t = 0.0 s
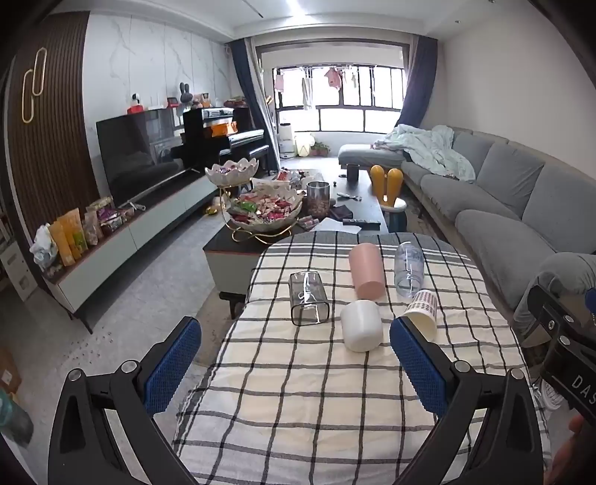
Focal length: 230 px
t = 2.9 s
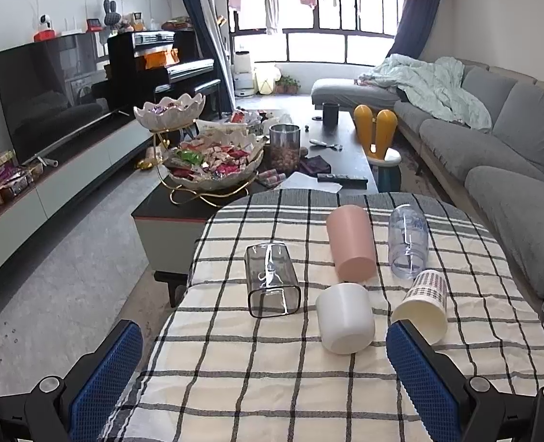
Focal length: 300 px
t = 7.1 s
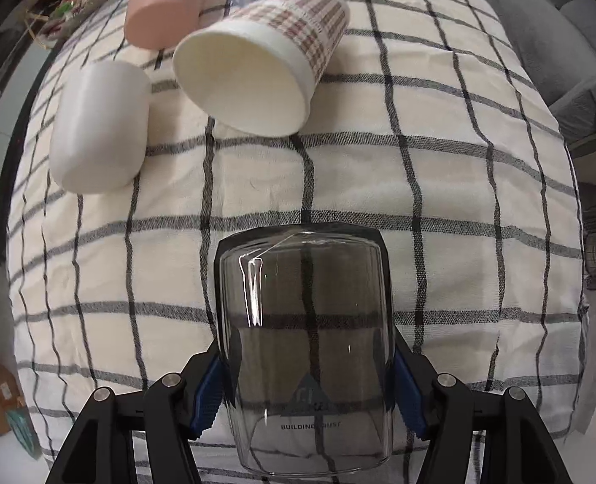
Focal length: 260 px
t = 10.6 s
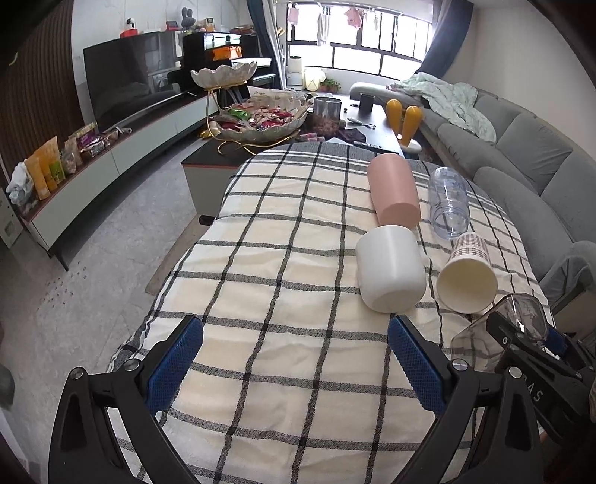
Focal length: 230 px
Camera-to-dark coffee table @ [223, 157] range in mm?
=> 627
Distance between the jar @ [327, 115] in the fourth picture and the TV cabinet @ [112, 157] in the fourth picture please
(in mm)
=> 1255
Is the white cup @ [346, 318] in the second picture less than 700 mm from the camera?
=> yes
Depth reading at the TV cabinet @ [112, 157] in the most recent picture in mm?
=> 961
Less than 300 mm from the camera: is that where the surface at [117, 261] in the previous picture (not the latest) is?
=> yes
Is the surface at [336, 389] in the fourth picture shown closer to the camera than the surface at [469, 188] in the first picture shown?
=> yes
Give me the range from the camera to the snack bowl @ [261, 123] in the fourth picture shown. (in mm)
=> 583
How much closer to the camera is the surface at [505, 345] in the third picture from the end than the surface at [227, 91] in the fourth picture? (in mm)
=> 1531
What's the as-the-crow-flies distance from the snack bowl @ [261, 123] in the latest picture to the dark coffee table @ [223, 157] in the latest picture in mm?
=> 151
